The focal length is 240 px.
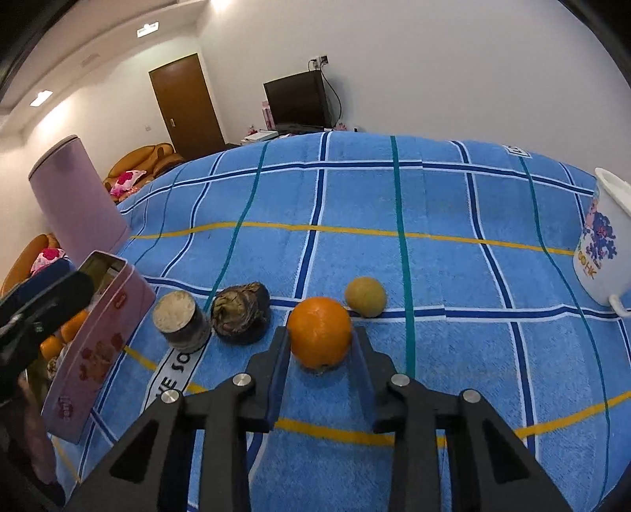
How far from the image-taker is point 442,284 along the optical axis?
0.156 metres

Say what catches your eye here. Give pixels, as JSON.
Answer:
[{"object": "pink tin", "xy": [99, 339]}]

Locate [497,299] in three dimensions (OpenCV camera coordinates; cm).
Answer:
(12.5, 2.0, 13.5)

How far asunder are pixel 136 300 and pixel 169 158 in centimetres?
362.2

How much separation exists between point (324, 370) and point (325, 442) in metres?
0.042

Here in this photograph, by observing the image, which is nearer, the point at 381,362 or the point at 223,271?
the point at 381,362

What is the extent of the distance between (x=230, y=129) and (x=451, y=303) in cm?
414.6

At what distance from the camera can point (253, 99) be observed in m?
2.177

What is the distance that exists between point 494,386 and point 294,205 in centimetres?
22.7

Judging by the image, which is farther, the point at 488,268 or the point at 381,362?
the point at 488,268

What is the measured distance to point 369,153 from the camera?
8.95 inches

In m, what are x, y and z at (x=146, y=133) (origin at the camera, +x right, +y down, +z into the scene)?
(-2.799, -2.249, 2.721)

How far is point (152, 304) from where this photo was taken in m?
0.195

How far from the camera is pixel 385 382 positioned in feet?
0.251

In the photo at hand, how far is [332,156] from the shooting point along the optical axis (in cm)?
23.9

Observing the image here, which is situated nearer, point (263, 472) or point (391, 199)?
point (263, 472)

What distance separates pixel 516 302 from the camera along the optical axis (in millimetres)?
129

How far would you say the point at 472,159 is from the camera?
0.623ft
